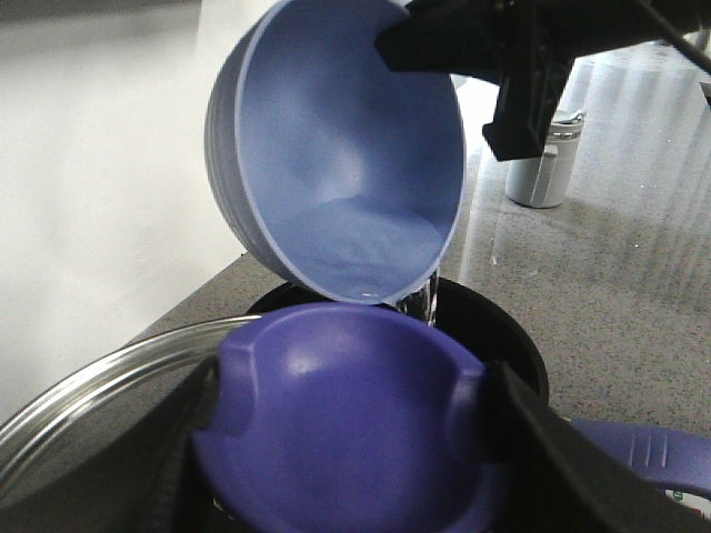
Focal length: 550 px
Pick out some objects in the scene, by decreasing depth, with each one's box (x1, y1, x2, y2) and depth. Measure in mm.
- black bowl: [248, 279, 549, 402]; 367 mm
- blue plastic handle: [192, 303, 510, 533]; 121 mm

